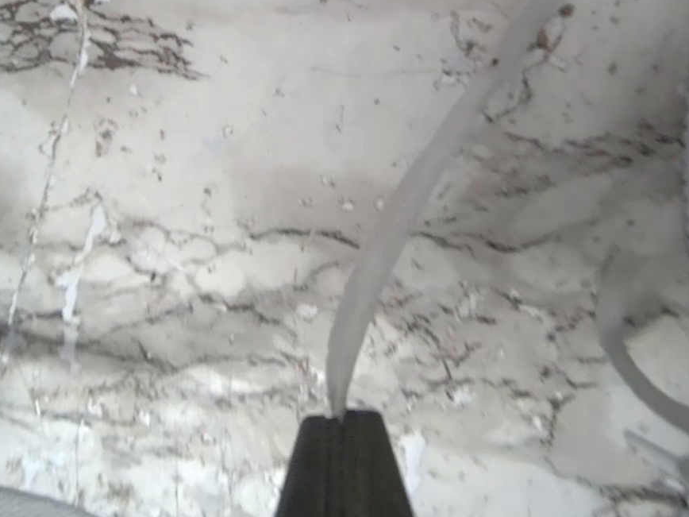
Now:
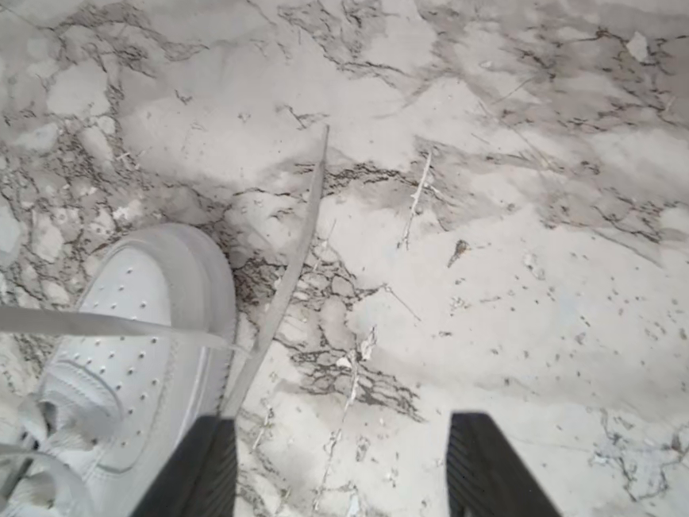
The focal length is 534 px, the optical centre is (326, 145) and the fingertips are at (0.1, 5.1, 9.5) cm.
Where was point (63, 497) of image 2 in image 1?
out of view
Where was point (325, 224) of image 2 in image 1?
out of view
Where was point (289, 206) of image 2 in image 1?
out of view
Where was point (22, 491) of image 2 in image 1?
out of view
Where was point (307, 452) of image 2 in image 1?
[11, 161]
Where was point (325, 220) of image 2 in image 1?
out of view
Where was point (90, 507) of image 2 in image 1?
out of view
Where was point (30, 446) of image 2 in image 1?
out of view
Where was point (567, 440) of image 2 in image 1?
[408, 62]
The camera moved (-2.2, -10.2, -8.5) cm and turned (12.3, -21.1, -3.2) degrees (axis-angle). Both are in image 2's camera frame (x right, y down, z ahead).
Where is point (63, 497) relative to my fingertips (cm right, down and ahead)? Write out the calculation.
Same point in image 1: out of view, so can't triangulate
Depth ≈ 21.8 cm
Right of the camera ≈ -10.8 cm
Down from the camera ≈ 13.4 cm
Offset = (right, down, depth) - fingertips = (-10.8, 13.4, 21.8) - (0.1, 5.1, 9.5) = (-10.9, 8.3, 12.3) cm
Between the fingers? no
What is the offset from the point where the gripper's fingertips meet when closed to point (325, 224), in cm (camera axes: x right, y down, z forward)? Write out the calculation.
Same point in image 1: out of view, so can't triangulate
Depth ≈ 28.2 cm
Right of the camera ≈ 0.0 cm
Down from the camera ≈ 3.9 cm
Offset = (right, down, depth) - fingertips = (0.0, 3.9, 28.2) - (0.1, 5.1, 9.5) = (-0.1, -1.2, 18.7) cm
Between the fingers? no
